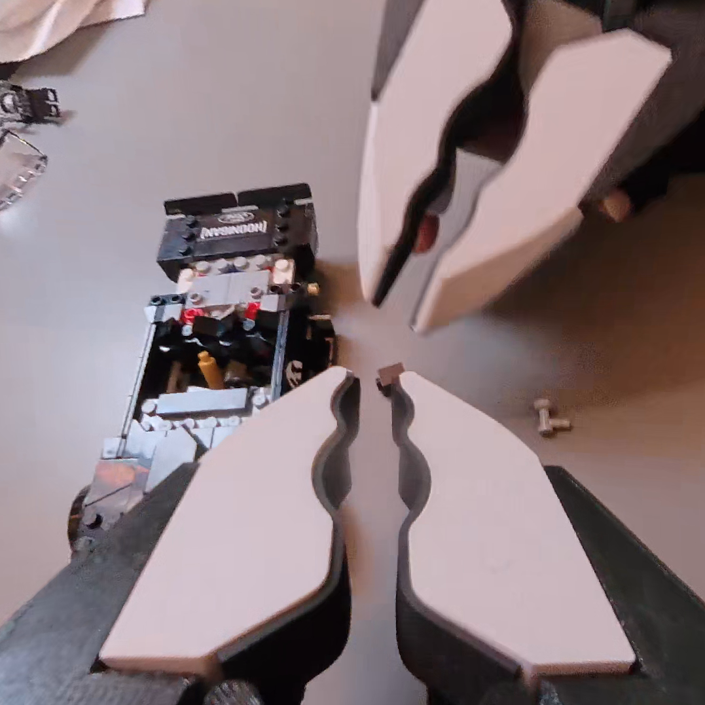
- What is the depth value of the point at x=390, y=1? Tell me briefly.
- Looks like 16.2 cm.
- Pick the nearer of the point at x=450, y=74 and the point at x=123, y=381. Tell me briefly.
- Looks like the point at x=450, y=74.
- Which of the point at x=518, y=410 and the point at x=495, y=36 is at the front, depth-wise? Tell me briefly.
- The point at x=495, y=36 is closer to the camera.
- Let me know whether the point at x=597, y=133 is farther from the camera than 6.5 cm.
- Yes.
- distance from camera to the point at x=87, y=382? Tell me briefly.
- Depth: 23.1 cm.
- So how far is the point at x=390, y=1 from the point at x=450, y=74? Tell me briefly.
- I get 2.8 cm.
- Length of the straight line joining the point at x=597, y=133 and the point at x=495, y=36? Tell me briefly.
- Roughly 3.9 cm.
- Compute the norm of the vector from the point at x=518, y=410 to the point at x=87, y=382. Tell me briefly.
- That's roughly 17.8 cm.
